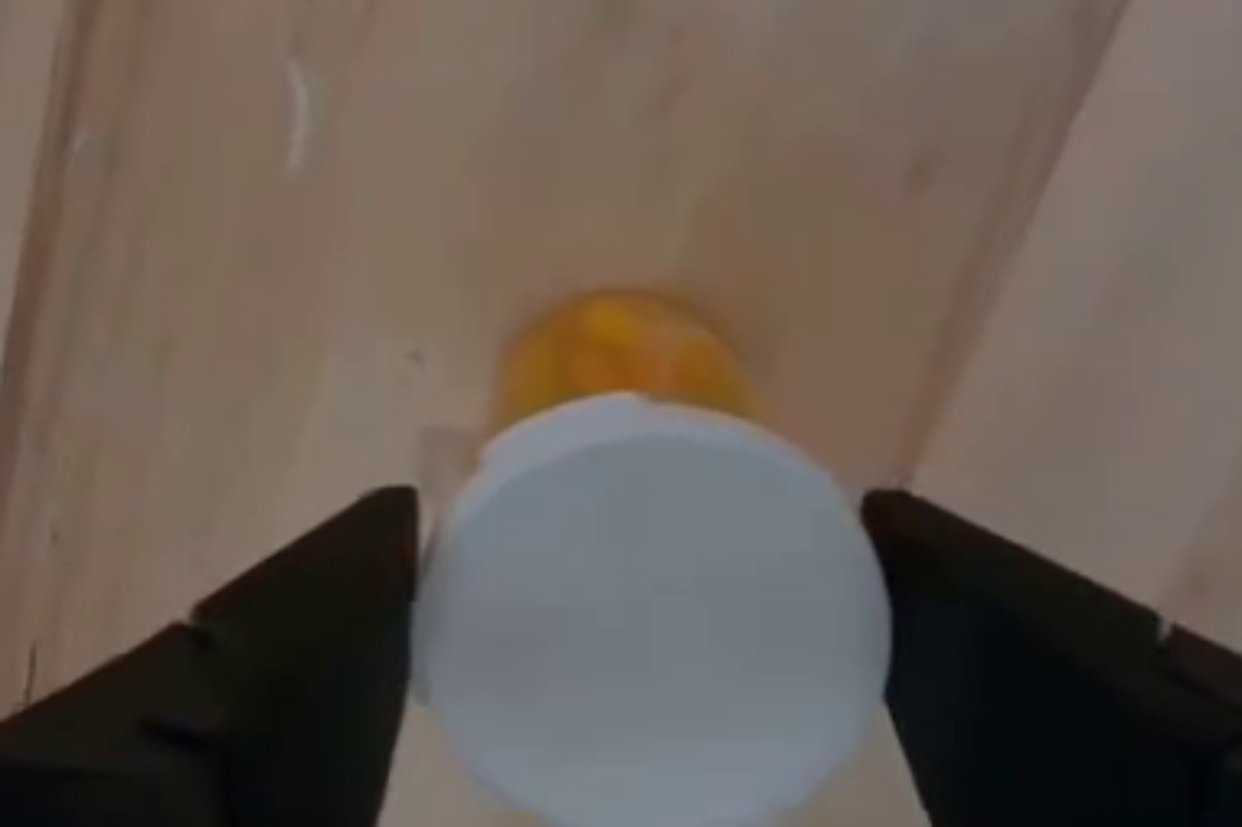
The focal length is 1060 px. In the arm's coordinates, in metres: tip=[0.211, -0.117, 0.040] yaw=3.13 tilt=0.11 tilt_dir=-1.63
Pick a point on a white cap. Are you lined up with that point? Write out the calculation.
White cap: pixel (652, 609)
Spot straight below the gripper: (652, 549)
Gap right in the picture ≈ -0.001 m
Gap up in the picture ≈ 0.002 m
Picture right, in the arm's axes = (cos(yaw), sin(yaw)) = (cos(3.13), sin(3.13)) = (-1.000, 0.012)
Picture up, in the arm's axes = (-sin(yaw), cos(yaw)) = (-0.012, -1.000)
Move = gap right * picture right + gap up * picture up = -0.001 * (-1.000, 0.012) + 0.002 * (-0.012, -1.000) = (0.001, -0.002) m
Target = tip + move = (0.211, -0.117) + (0.001, -0.002) = (0.212, -0.119) m
Length of the move = sqrt(0.001^2 + (-0.002)^2) = 0.002 m
Lined up (within 0.02 m)? 0.002 < 0.02, so yes
